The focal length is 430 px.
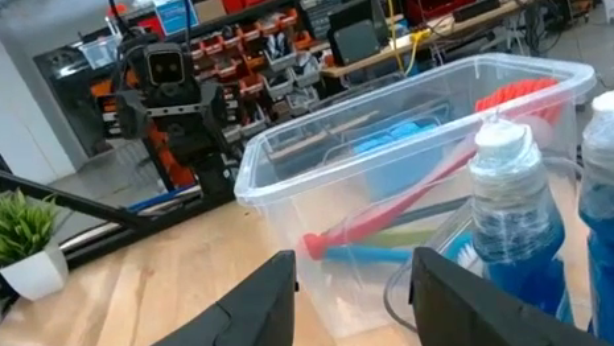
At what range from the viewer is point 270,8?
2211 millimetres

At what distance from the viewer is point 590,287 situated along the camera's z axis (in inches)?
7.78

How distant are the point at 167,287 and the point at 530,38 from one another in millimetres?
2858

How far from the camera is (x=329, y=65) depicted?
2.532 meters

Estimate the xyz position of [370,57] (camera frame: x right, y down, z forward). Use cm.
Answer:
(34.5, -62.9, 235.8)

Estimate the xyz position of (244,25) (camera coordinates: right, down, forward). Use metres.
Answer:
(-0.321, -0.755, 2.225)

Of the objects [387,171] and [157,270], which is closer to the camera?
[387,171]

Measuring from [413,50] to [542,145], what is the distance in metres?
2.190

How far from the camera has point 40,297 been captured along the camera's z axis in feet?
2.074

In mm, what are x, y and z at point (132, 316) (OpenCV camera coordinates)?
(-204, 168, 490)

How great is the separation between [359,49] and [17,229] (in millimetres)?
2033

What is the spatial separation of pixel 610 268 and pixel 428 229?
0.404 feet

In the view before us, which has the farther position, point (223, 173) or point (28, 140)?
point (28, 140)

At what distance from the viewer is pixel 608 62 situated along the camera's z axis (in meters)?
3.286

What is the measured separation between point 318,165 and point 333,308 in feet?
0.510

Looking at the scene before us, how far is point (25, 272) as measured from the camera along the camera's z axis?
611mm

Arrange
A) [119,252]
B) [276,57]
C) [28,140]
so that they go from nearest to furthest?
[119,252] < [276,57] < [28,140]

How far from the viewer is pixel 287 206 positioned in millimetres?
279

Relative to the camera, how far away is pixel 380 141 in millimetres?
434

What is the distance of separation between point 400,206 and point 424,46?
2264mm

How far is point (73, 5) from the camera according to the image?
480.4cm

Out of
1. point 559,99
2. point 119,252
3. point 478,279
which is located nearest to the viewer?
point 478,279

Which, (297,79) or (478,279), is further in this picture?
(297,79)
